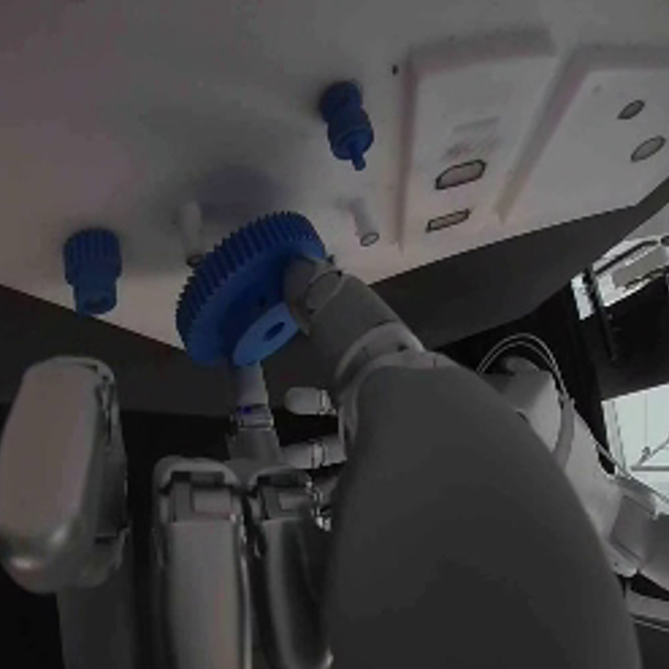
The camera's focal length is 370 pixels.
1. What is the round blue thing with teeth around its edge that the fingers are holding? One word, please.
Gear
2. Looking at this photo, what's the depth of the small blue peg located at column 90, row 266? Reply in plain English.
Roughly 11.3 centimetres from the viewpoint.
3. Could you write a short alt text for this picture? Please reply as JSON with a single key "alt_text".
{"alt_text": "A grey robotic hand holding a blue toothed wheel near a pale board with smaller blue parts on it"}
4. Could you estimate how far the spot at column 231, row 98 is from the camera? Reply in plain English.
The spot at column 231, row 98 sits about 9.8 centimetres away.
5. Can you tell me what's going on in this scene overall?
A grey robotic hand is gripping a large blue gear close to a pale surface that has pegs sticking out of it. Two smaller blue parts are on the surface on either side, and raised panels with cutouts are at the upper right. The area behind is mostly dark, with a brighter patch and some pale equipment with cables on the right.
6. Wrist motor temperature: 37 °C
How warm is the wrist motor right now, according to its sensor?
37 °C
